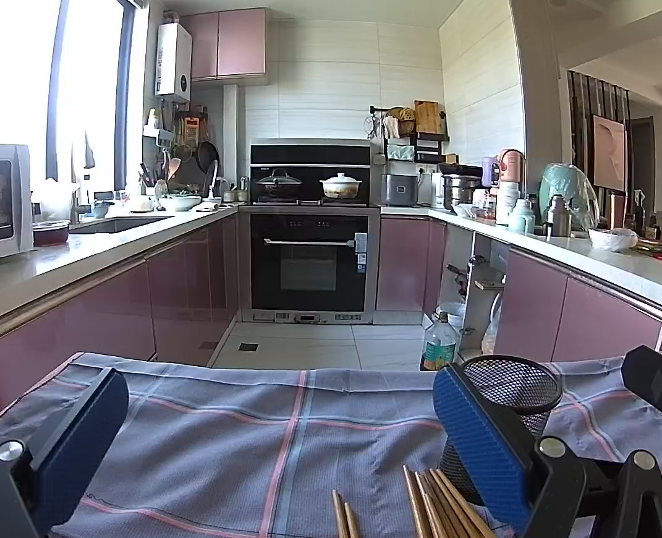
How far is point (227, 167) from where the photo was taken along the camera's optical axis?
2785 millimetres

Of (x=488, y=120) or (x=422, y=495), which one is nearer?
(x=422, y=495)

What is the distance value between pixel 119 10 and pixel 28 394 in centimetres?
251.1

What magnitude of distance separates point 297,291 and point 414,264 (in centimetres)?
80.7

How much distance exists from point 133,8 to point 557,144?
269.3 centimetres

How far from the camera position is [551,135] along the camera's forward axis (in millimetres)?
1686

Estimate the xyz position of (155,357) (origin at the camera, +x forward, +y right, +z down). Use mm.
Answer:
(1095, -551, 287)

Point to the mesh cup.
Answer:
[517,400]

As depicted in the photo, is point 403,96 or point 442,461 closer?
point 442,461

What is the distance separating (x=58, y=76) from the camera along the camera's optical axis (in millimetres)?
1267

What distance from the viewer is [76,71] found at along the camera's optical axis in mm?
1453

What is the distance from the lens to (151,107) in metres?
2.119

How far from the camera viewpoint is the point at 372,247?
8.084ft

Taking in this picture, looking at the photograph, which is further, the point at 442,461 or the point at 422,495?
the point at 442,461

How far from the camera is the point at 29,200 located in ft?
2.068

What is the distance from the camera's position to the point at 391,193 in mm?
2498

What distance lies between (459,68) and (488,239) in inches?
59.02

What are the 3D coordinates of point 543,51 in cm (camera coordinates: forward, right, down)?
(158.4, 120.6, -114.9)
